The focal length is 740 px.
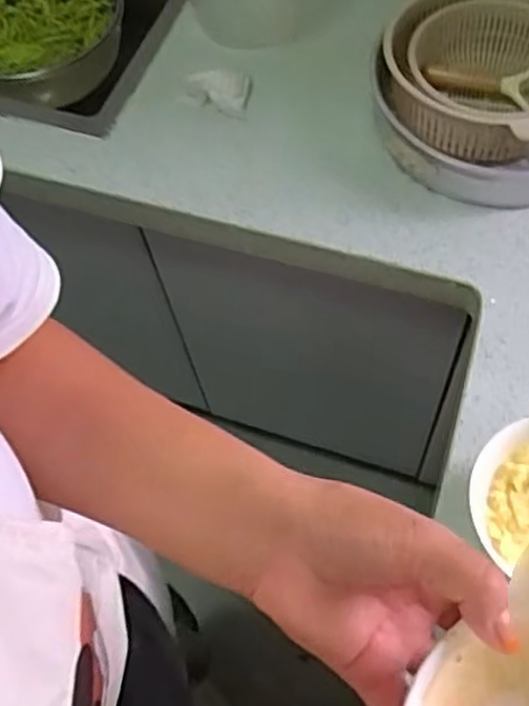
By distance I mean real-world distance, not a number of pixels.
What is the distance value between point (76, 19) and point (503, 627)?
3.173 feet

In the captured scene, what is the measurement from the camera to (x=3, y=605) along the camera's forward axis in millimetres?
256

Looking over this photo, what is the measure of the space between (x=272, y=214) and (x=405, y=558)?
18.49 inches

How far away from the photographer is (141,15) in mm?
1032

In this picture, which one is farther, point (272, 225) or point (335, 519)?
point (272, 225)

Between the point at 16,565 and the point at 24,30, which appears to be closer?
the point at 16,565

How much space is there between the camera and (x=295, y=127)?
764 millimetres

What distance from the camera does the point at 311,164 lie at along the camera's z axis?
0.754 m

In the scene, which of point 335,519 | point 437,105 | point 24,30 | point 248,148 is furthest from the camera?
point 24,30

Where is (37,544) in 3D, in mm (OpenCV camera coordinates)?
(-83, 69, 285)

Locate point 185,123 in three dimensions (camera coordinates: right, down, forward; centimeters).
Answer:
(-8.5, -24.7, 78.4)

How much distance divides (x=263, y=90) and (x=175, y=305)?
0.860ft

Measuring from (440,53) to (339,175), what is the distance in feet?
0.650

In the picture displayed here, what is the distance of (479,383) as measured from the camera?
2.051ft

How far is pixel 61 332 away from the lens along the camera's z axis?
1.285ft

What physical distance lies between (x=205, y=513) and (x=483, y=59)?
0.674 metres

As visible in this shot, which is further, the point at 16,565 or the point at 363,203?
the point at 363,203

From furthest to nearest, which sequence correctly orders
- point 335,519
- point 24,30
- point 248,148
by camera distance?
point 24,30, point 248,148, point 335,519

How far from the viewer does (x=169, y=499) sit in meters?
0.330

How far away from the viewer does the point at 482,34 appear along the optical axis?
76.0 centimetres

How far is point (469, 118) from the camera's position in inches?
26.02

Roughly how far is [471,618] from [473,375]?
36.4 cm

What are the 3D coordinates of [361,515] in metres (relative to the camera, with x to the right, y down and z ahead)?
(0.039, 0.064, 0.303)
